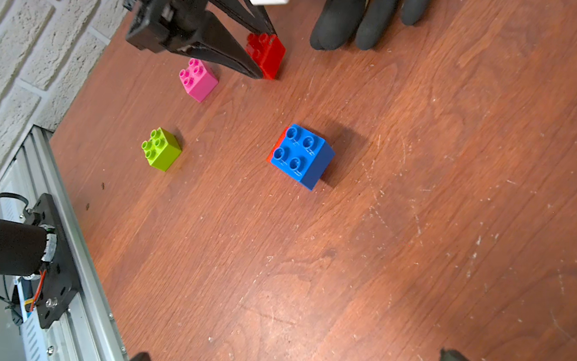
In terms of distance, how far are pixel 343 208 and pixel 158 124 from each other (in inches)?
10.56

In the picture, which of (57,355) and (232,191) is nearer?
(232,191)

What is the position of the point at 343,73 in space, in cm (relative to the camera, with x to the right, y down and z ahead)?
(4.6, -8.2, 24.7)

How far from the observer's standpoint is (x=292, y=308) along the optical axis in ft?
0.683

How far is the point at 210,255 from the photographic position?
26.4 cm

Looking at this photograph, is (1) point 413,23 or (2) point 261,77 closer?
(1) point 413,23

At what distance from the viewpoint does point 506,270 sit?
0.152 metres

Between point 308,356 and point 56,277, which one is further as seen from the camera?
point 56,277

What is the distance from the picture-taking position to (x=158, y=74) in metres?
0.410

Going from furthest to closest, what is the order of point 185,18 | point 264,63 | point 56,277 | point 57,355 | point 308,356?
point 56,277 > point 57,355 > point 264,63 > point 185,18 > point 308,356

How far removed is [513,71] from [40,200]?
587 millimetres

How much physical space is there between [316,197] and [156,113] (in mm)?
260

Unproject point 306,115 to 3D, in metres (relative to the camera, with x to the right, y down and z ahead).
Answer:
(0.015, -0.051, 0.254)

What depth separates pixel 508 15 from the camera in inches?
7.61

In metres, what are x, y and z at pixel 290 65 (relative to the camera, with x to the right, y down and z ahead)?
(0.002, -0.099, 0.281)

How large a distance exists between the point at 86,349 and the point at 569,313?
0.410m

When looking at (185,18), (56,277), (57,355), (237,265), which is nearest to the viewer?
(185,18)

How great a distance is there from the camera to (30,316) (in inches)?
15.02

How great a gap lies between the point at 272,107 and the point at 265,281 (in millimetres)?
146

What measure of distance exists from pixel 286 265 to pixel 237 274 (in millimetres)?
48

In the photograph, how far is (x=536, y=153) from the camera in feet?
0.530

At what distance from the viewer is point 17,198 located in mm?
477

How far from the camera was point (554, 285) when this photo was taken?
140mm
